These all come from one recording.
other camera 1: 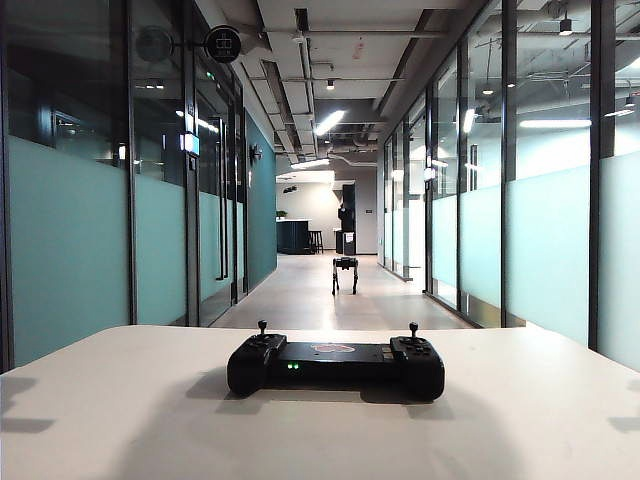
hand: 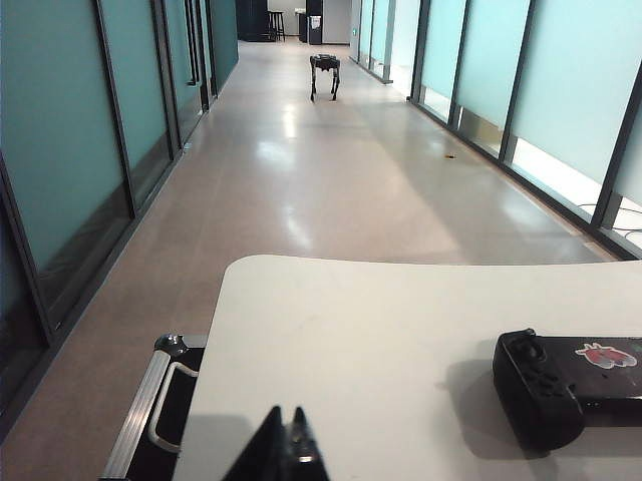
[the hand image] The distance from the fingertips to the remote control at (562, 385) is 341 millimetres.
